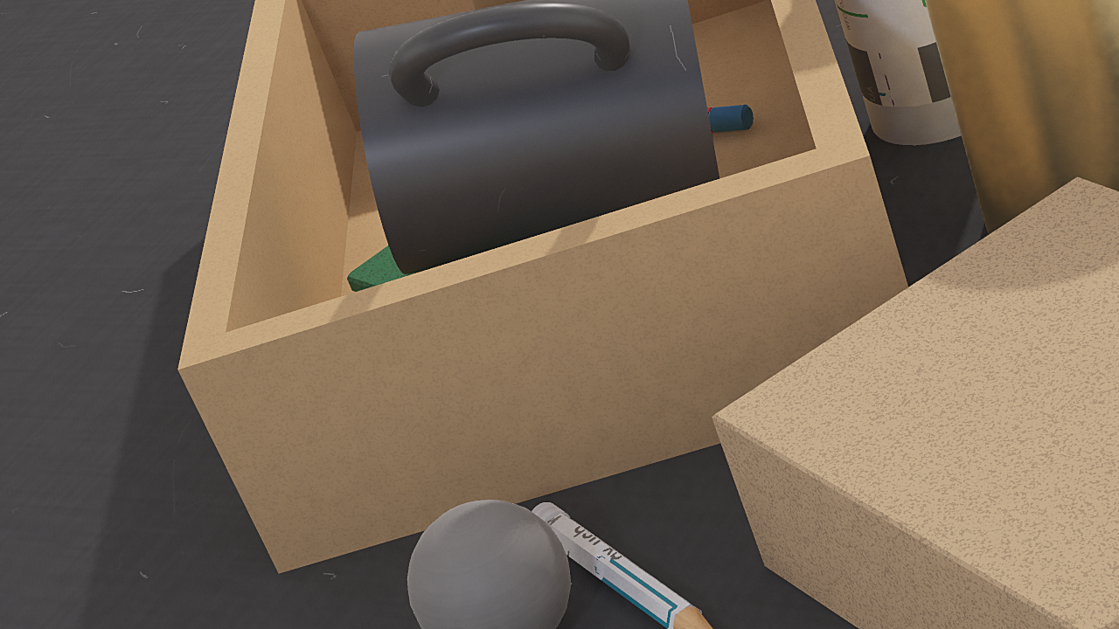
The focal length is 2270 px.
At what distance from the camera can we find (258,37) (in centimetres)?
83.3

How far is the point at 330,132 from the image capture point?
864 mm

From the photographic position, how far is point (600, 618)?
0.602 metres

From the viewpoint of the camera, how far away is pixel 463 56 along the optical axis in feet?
2.188

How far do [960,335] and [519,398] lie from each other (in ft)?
0.447

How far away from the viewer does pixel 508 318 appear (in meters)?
0.629

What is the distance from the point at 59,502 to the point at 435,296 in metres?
0.191

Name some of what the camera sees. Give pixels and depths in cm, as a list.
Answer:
- mug [527, 120]: 65.9 cm

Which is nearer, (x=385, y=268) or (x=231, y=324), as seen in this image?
(x=231, y=324)

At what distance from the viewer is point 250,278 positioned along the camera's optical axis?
0.687 m

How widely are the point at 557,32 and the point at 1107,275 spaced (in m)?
0.167

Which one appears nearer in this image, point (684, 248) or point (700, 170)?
point (684, 248)

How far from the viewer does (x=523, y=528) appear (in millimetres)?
583

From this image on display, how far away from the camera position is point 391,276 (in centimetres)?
73.1

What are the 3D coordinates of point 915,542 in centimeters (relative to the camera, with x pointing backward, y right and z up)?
(-50.7, 8.0, -5.1)

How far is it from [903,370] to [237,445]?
0.649 feet

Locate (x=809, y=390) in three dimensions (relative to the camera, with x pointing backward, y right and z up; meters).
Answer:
(-0.567, 0.063, -0.019)

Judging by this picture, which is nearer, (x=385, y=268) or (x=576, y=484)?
(x=576, y=484)
